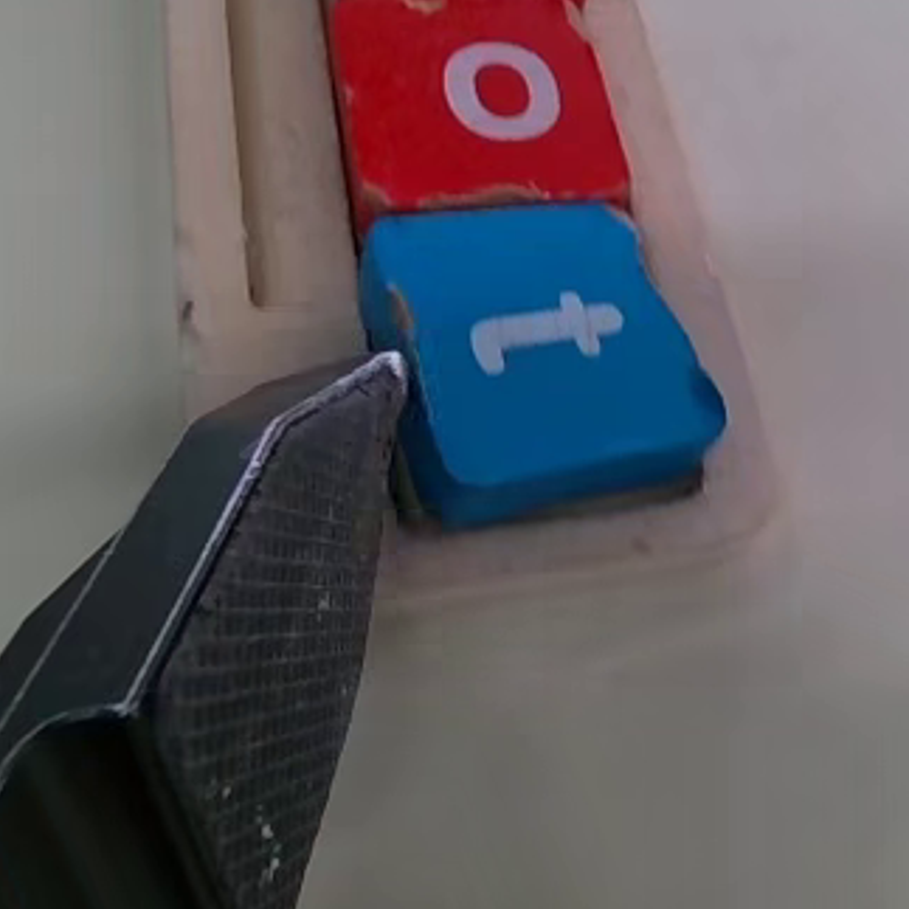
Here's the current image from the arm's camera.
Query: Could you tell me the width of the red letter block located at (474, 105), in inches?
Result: 1.2 inches
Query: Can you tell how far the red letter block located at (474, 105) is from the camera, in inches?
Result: 4.9 inches
